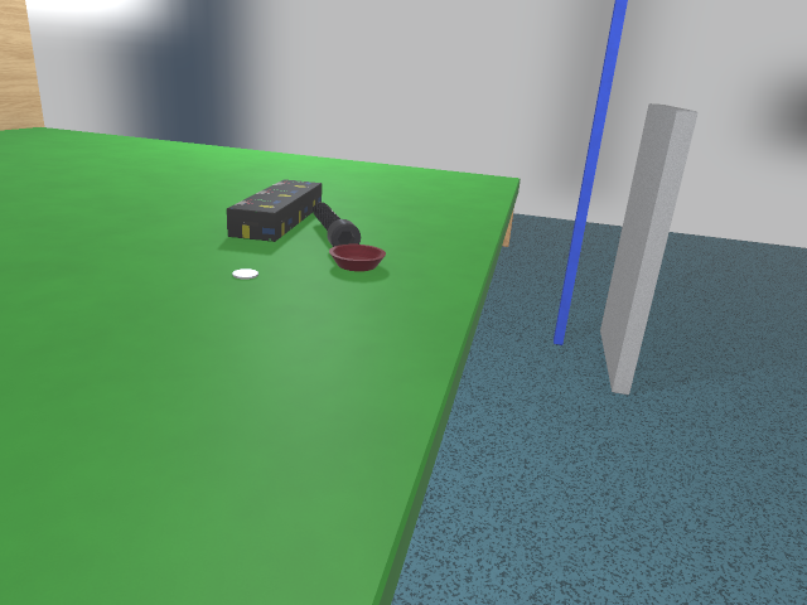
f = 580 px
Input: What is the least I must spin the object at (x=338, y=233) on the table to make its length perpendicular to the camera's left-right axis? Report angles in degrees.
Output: 21 degrees
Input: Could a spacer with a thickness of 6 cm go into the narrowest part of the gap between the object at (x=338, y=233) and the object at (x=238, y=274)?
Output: Yes
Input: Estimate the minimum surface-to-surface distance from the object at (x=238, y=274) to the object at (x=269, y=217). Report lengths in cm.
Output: 10 cm
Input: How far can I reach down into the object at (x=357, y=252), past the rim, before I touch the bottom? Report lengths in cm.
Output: 1 cm
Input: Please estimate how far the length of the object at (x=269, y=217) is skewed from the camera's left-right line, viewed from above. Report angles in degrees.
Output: 82 degrees
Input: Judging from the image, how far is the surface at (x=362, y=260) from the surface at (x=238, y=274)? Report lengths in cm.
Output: 11 cm
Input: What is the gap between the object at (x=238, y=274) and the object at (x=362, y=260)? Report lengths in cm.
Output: 7 cm
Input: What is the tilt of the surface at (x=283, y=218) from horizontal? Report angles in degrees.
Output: 89 degrees
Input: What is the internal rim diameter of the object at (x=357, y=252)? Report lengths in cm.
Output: 5 cm
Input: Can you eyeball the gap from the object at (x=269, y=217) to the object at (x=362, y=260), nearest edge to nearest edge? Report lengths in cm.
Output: 8 cm
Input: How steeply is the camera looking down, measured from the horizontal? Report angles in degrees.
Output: 22 degrees
